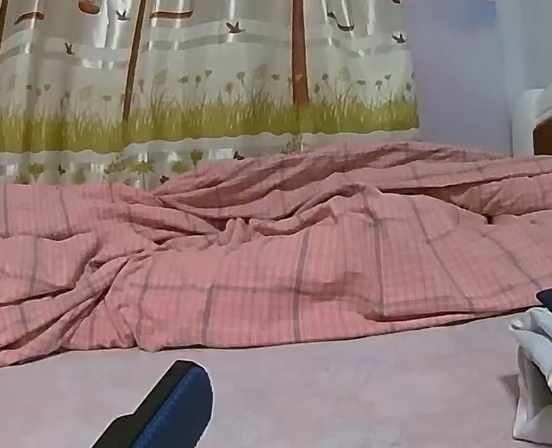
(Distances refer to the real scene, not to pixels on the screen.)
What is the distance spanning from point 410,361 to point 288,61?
97.5 centimetres

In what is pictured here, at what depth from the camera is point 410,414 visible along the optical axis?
356mm

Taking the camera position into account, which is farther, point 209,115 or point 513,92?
point 513,92

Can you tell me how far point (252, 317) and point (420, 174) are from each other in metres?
0.420

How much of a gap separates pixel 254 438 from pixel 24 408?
0.826 feet

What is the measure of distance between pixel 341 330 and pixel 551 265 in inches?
13.11

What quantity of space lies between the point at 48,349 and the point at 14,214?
0.923ft

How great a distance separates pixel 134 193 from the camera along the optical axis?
2.809ft

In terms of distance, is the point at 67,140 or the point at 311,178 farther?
the point at 67,140

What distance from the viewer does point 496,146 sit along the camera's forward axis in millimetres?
1407

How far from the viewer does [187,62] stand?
1149mm

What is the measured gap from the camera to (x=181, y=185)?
2.815ft

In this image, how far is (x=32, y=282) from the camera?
606 mm

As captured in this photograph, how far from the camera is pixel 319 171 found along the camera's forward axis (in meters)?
0.837

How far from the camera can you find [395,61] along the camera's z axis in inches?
49.32

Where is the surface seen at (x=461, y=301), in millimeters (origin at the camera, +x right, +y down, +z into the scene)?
(234, 101, 559)

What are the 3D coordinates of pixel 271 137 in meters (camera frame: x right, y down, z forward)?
(-0.015, -0.225, 1.211)

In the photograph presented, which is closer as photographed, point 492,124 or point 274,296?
point 274,296

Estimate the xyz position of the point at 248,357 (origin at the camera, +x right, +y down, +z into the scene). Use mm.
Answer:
(-37, 153, 530)

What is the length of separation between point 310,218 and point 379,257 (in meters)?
0.128

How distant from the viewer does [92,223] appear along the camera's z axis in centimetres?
74.5

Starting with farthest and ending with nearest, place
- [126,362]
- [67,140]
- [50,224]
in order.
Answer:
[67,140] → [50,224] → [126,362]

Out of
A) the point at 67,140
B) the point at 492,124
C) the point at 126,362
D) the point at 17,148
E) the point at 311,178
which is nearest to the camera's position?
the point at 126,362
